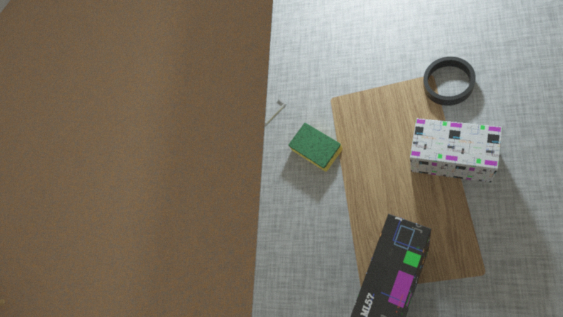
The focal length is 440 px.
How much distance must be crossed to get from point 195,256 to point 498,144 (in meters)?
1.408

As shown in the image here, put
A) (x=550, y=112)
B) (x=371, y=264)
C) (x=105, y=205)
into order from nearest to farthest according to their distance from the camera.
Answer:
1. (x=371, y=264)
2. (x=550, y=112)
3. (x=105, y=205)

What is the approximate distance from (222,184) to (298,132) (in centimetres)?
110.3

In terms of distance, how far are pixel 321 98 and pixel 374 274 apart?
0.432m

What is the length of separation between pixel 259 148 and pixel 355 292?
1.210 meters

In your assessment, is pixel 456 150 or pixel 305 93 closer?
pixel 456 150

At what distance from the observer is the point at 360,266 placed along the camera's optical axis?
782mm

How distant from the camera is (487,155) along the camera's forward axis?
0.705 metres

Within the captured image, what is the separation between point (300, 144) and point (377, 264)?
33.4cm

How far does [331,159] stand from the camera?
2.762ft

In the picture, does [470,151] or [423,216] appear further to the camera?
[423,216]

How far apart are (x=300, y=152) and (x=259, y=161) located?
3.473ft

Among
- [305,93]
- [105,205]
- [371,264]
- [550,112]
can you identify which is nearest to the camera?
[371,264]

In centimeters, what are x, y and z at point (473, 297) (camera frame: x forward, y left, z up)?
(71.7, -31.0, -22.5)

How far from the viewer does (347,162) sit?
852mm

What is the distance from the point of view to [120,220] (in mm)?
2011

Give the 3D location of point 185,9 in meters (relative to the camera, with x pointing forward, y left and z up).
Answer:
(2.323, 0.502, 0.781)

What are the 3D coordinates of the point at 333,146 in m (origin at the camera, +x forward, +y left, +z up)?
(0.841, -0.098, 0.022)

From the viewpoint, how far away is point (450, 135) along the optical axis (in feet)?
2.404

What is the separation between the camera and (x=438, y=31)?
889 millimetres

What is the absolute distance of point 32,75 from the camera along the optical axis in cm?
249.1

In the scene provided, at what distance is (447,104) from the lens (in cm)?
82.9
